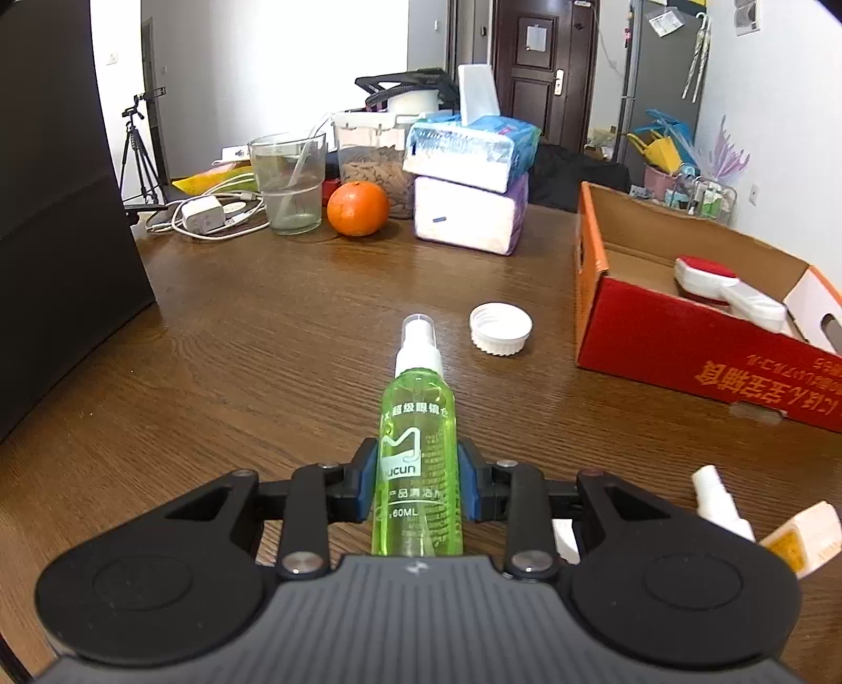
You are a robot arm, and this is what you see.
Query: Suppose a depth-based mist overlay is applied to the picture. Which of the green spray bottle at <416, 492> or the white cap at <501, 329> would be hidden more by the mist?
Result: the white cap
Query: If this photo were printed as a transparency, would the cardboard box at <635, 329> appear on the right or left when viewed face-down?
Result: left
